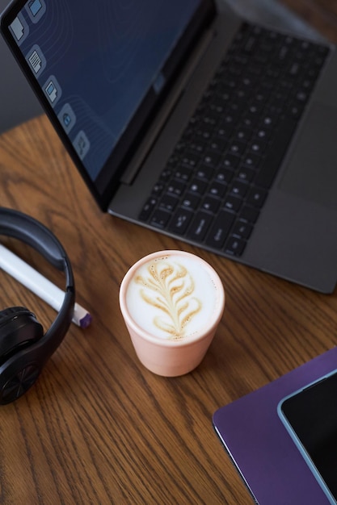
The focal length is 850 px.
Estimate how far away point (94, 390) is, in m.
0.68
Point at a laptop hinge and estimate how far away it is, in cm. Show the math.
Position in the image: (166, 109)
Edges: (124, 183), (212, 30)
Size in pixels = √((212 - 124)² + (183 - 30)²) = 177 px
Real size ≈ 17.0 cm
Depth = focal length · real size / size in pixels = 850 · 17.0 / 177 = 81.6 cm
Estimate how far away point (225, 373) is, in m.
0.69
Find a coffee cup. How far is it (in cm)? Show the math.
Position in the image: (171, 310)
Edges: (170, 376), (171, 250)
Size in pixels = √((171 - 170)² + (376 - 250)²) = 126 px
Real size ≈ 9.4 cm
Depth = focal length · real size / size in pixels = 850 · 9.4 / 126 = 63.4 cm
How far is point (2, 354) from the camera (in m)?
0.62
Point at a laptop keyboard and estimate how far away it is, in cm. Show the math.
Position in the image: (236, 141)
Edges: (186, 238), (289, 36)
Size in pixels = √((289 - 186)² + (238 - 36)²) = 227 px
Real size ≈ 21.6 cm
Depth = focal length · real size / size in pixels = 850 · 21.6 / 227 = 80.9 cm
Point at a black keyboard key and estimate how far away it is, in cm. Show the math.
Position in the image: (221, 230)
Edges: (212, 247), (229, 212)
Size in pixels = √((229 - 212)² + (247 - 212)²) = 39 px
Real size ≈ 3.4 cm
Depth = focal length · real size / size in pixels = 850 · 3.4 / 39 = 74.1 cm
